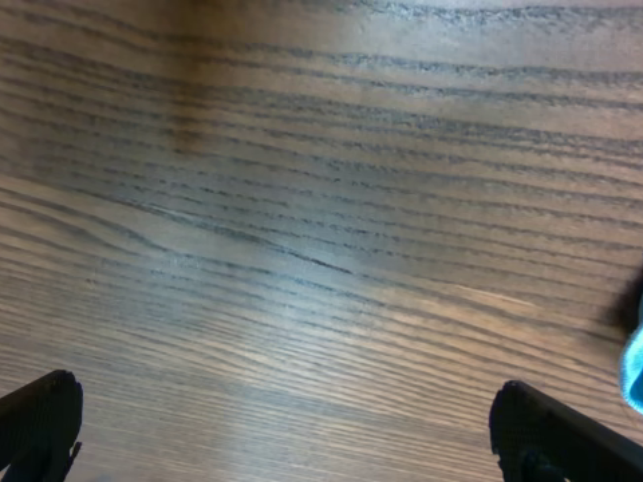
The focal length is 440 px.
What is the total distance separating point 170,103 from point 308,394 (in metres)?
0.13

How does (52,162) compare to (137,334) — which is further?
(137,334)

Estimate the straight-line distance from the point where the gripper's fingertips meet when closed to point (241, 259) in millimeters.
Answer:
59

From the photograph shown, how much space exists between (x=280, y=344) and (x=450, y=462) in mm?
113

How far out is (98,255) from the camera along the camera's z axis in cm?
14.1

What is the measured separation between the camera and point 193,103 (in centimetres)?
11.4

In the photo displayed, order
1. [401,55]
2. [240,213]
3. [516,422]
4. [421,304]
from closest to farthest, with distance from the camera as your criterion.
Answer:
[516,422] < [401,55] < [240,213] < [421,304]

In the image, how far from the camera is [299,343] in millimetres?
164

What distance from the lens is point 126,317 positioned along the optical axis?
0.16 meters

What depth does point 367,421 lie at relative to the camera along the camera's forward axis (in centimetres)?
19.3

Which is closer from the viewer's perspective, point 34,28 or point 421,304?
point 34,28

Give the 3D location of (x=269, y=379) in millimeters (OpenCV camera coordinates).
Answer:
(-21, 56, 175)

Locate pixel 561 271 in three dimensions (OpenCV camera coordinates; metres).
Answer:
(0.080, 0.010, 0.150)

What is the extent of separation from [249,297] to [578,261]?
0.11 metres

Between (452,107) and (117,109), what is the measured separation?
0.295ft

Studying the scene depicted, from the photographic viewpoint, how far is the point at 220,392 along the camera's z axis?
18.0 centimetres

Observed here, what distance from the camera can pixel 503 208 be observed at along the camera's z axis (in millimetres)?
136

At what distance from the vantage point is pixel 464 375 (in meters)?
0.18

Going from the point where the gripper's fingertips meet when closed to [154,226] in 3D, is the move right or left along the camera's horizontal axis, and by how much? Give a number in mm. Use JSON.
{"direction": "left", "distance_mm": 45}

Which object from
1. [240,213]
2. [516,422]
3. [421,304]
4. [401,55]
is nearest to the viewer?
[516,422]

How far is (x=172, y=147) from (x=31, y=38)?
0.140ft

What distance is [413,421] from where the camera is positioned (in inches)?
7.64

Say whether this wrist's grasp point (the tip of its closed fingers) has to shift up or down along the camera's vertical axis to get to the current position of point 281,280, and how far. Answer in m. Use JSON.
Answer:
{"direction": "up", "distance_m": 0.021}

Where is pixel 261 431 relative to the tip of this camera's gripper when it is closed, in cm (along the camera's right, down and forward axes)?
(-1.9, 5.2, 10.0)

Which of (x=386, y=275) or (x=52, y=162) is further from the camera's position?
(x=386, y=275)

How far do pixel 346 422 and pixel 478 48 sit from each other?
15.5 centimetres

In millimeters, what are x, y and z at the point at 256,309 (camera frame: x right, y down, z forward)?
(-24, 25, 155)
